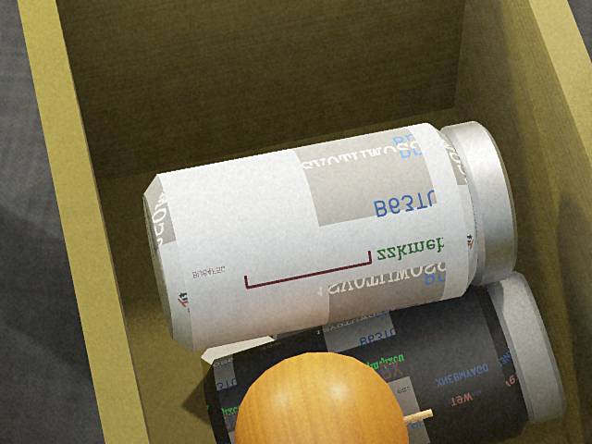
> dist the jar near column 328, row 232 to the spot at column 34, row 106?
Around 271 millimetres.
> dist the spot at column 432, row 95 to the spot at column 531, row 276?
Around 115 millimetres.
> dist the spot at column 198, row 437 to the spot at column 302, row 398?
Around 172 millimetres.
> dist the spot at column 339, row 19 to the spot at column 309, row 63?
Around 31 millimetres.
> What is the depth value of the spot at column 302, row 398?
Maybe 590 millimetres.
